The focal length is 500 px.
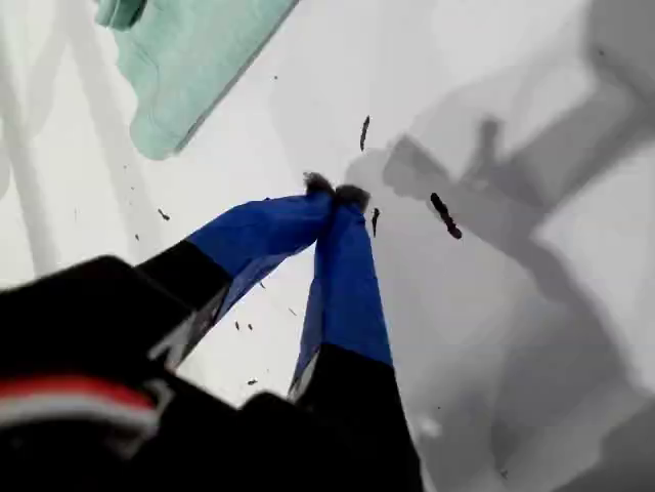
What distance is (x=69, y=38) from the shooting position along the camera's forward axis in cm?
31.7

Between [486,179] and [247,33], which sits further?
[247,33]

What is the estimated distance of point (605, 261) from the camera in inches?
4.45

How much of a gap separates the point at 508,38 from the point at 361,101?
0.05 metres

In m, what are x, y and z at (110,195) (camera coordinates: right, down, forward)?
(-0.129, -0.031, 0.304)

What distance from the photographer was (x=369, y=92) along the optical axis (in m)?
0.15

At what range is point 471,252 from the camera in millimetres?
134

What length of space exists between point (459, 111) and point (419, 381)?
0.08 meters

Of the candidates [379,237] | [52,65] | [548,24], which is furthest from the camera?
[52,65]

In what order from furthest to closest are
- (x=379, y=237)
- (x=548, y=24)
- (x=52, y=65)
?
1. (x=52, y=65)
2. (x=379, y=237)
3. (x=548, y=24)

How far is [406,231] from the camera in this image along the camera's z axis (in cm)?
14.7

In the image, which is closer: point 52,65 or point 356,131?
point 356,131

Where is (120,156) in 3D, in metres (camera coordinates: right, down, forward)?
(-0.116, -0.051, 0.288)

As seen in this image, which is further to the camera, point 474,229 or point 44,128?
point 44,128

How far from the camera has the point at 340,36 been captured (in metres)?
0.15

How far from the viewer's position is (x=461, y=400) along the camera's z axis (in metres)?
0.14

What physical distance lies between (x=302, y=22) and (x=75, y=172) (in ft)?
0.79

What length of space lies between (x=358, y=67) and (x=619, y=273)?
8.9 cm

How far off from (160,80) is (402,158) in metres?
0.14

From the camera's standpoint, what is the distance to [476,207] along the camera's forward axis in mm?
131

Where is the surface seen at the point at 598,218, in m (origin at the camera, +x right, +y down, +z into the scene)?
(0.061, -0.006, 0.112)

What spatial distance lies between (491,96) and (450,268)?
4.6 cm

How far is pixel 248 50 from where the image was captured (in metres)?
0.19
